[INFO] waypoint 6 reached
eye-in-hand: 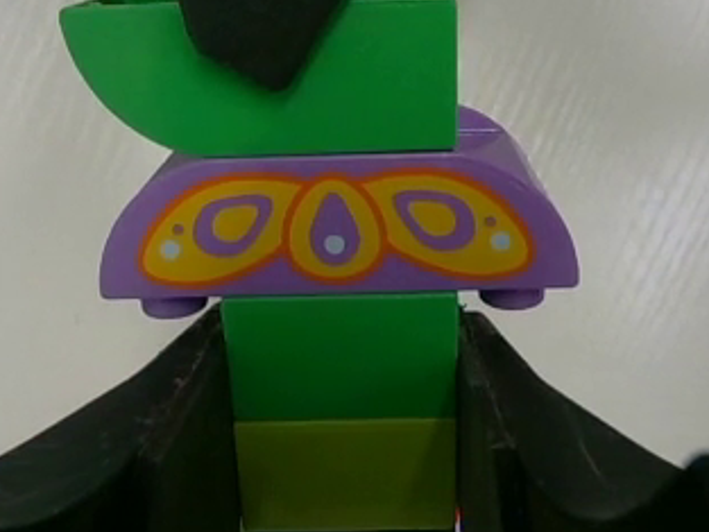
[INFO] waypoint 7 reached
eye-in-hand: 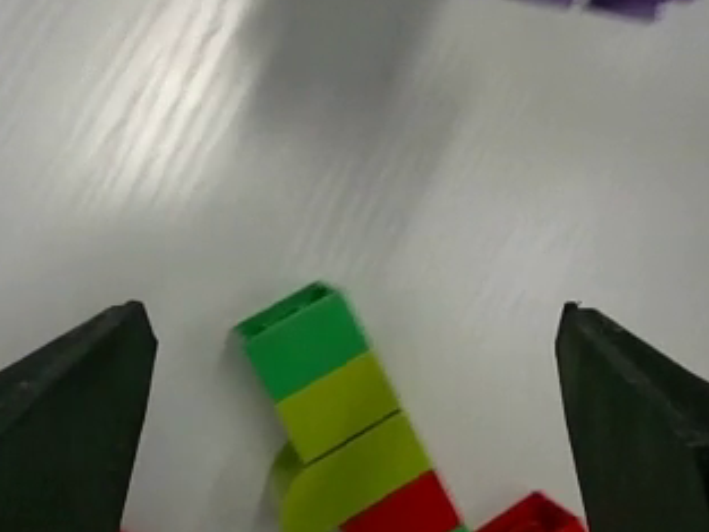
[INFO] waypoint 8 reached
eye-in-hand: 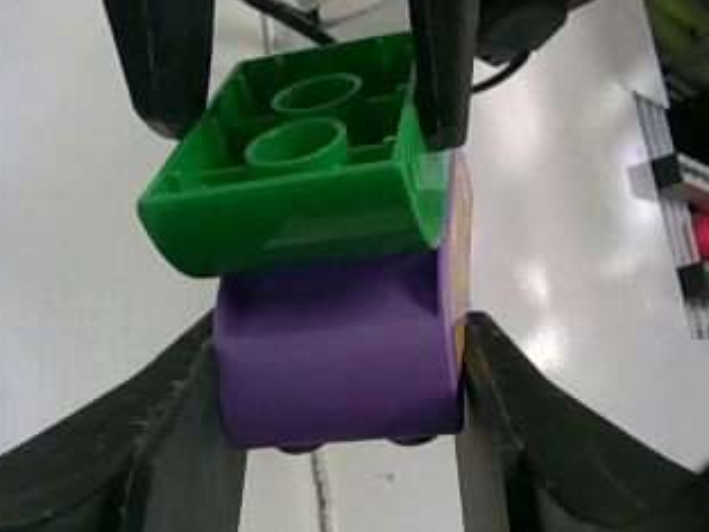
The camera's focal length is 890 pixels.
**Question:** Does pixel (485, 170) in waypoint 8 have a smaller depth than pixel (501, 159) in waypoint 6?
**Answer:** no

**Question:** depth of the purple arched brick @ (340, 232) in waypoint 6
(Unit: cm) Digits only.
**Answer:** 11.3

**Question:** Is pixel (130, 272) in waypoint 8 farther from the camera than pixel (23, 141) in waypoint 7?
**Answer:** yes

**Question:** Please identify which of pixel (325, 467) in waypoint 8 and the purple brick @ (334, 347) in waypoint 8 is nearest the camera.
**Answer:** purple brick @ (334, 347) in waypoint 8

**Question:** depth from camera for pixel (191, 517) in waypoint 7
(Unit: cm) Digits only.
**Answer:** 27.2

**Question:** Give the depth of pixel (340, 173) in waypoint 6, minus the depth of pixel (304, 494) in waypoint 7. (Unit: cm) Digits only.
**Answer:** -13.8

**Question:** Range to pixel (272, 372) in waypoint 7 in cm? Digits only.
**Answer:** 24.5

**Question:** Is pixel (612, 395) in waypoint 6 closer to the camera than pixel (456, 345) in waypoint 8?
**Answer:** no

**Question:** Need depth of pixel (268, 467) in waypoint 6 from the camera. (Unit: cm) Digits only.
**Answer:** 12.6

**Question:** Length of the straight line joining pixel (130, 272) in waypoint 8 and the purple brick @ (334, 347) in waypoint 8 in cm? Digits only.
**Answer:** 24.6

